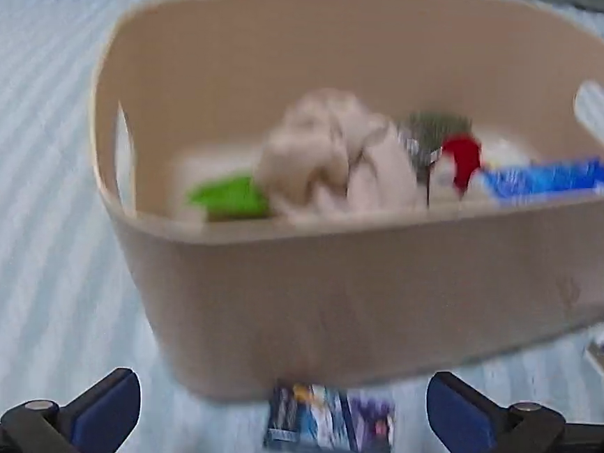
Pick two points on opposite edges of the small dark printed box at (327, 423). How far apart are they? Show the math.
Actual span ≈ 5.0 cm
Endpoints: (268, 414), (394, 433)
Apparent span = √((394 - 268)² + (433 - 414)²) = 127 px
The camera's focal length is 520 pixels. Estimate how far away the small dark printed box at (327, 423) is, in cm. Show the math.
Distance from the camera = focal length × actual span / apparent span = 520 × 5.0 / 127 = 20.5 cm
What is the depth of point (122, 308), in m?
0.251
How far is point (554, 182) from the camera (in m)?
0.240
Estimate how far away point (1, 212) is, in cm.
28.5
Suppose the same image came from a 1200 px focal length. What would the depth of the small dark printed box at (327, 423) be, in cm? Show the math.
Distance from the camera = focal length × actual span / apparent span = 1200 × 5.0 / 127 = 47.2 cm
